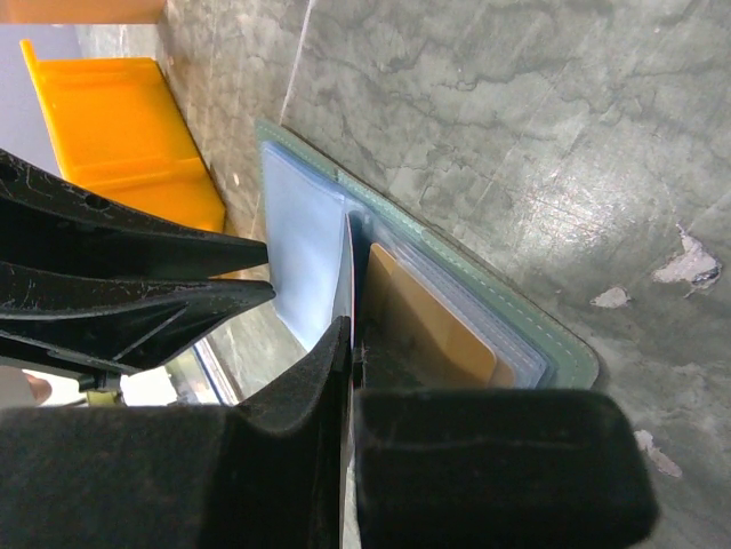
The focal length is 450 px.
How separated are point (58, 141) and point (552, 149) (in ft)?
0.924

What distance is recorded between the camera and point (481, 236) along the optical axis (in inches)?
4.49

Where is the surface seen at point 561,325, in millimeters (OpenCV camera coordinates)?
(42, 12, 101)

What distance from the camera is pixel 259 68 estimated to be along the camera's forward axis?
0.191m

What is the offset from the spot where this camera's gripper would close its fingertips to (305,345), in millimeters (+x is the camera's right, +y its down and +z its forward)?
(-31, 20, 73)

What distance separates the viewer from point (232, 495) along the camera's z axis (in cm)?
3.4

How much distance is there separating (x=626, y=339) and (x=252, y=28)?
0.181 meters

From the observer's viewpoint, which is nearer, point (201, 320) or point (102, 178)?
point (201, 320)

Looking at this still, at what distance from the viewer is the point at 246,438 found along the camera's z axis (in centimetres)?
3.7

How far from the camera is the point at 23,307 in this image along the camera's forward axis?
163 millimetres

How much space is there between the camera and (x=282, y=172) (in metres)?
0.185

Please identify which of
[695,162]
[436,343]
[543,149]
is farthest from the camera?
[436,343]

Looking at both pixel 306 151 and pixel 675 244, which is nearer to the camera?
pixel 675 244

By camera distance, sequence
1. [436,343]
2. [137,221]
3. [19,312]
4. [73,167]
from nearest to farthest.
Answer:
[436,343] → [19,312] → [137,221] → [73,167]

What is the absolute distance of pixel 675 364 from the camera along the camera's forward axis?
8.3 cm

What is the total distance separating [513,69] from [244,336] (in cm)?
29.0

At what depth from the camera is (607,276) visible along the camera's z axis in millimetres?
89

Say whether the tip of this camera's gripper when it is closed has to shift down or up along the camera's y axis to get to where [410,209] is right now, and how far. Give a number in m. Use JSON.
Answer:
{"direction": "up", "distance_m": 0.035}

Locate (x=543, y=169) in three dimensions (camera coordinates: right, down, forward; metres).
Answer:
(0.036, -0.021, 0.094)

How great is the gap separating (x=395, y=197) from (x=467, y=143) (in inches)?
1.37

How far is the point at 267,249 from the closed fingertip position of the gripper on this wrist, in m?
0.094

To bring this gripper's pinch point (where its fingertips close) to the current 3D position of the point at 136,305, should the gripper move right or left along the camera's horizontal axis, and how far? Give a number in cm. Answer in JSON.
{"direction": "left", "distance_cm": 9.6}

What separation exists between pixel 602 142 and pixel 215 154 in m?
0.243

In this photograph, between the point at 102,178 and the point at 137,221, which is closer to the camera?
the point at 137,221

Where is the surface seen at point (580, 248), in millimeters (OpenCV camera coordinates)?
(43, -5, 92)

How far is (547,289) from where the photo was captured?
102mm

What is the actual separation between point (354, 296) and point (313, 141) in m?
0.062
